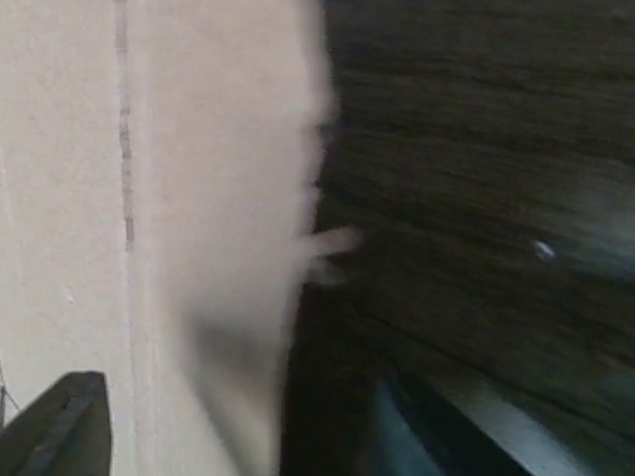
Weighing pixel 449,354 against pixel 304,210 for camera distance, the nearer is pixel 449,354.
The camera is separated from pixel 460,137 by 111 mm.
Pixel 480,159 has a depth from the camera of 108 mm.
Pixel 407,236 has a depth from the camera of 120 mm.
